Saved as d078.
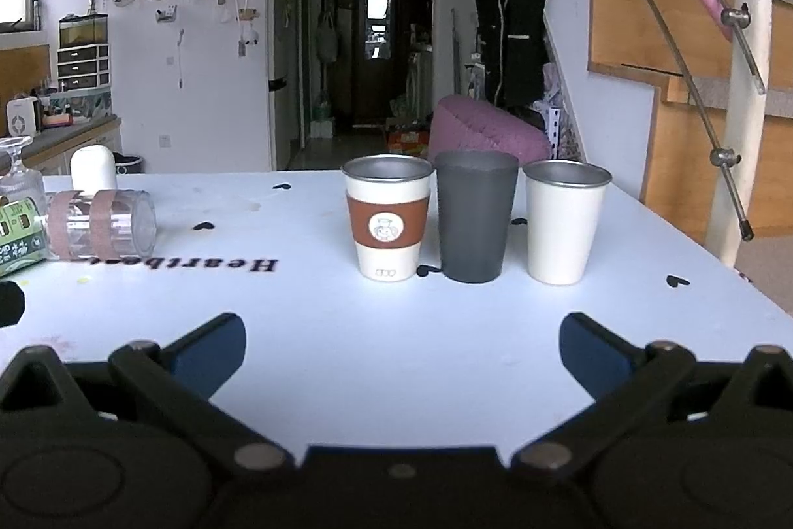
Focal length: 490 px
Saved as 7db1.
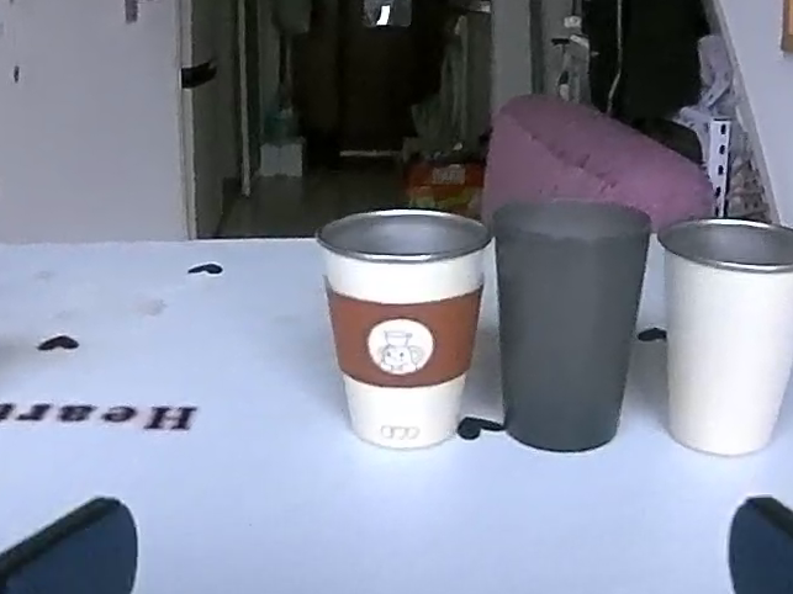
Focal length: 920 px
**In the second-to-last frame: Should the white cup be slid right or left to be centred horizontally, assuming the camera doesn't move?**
left

